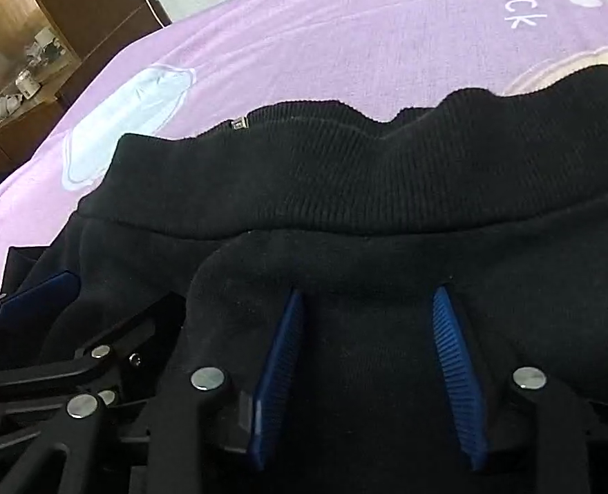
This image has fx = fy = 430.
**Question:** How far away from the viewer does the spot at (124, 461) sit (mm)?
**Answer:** Estimated at 72 mm.

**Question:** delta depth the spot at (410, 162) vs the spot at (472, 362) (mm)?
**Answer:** Approximately 47 mm.

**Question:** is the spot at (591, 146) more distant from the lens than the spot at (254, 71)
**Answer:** Nope

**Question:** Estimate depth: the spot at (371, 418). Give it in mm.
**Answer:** It's roughly 105 mm from the lens.

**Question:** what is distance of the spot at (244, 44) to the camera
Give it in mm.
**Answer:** Roughly 350 mm from the viewpoint.

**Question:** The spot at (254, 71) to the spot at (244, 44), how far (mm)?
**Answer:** Around 63 mm, point to point.

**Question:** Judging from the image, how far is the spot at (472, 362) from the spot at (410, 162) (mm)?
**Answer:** ~70 mm

